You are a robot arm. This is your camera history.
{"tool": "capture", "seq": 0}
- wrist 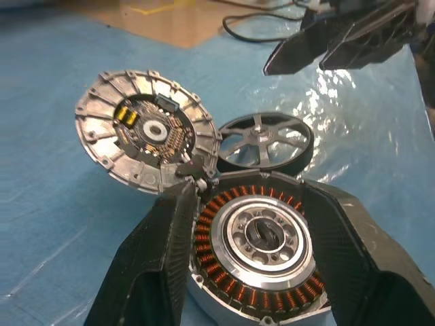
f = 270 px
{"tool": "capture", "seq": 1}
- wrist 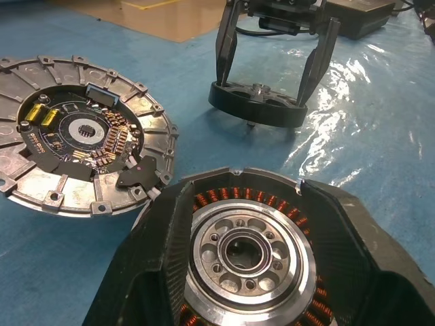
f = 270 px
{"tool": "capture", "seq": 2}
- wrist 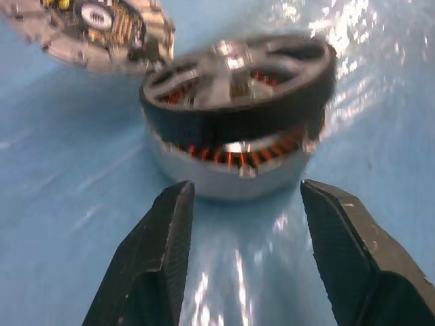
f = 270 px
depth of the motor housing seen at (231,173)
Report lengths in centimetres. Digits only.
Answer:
11.2
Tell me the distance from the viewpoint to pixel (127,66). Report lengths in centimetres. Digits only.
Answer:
13.9
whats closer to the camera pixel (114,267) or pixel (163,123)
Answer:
pixel (114,267)
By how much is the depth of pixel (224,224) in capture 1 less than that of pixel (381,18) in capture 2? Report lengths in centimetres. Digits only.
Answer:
18.7
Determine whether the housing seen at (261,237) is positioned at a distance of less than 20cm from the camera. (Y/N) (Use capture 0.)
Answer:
Y
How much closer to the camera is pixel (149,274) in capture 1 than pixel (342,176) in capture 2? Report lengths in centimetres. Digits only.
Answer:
9.9
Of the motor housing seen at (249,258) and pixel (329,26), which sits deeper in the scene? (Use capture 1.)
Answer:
pixel (329,26)
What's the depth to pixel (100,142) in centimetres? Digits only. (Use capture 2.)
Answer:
15.6
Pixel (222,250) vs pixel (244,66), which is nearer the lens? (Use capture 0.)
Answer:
pixel (222,250)
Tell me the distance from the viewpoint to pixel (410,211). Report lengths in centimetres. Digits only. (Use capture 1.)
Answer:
17.9
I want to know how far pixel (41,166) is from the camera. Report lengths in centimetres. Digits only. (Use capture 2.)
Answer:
14.3
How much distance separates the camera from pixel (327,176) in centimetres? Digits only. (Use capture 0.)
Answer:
23.7
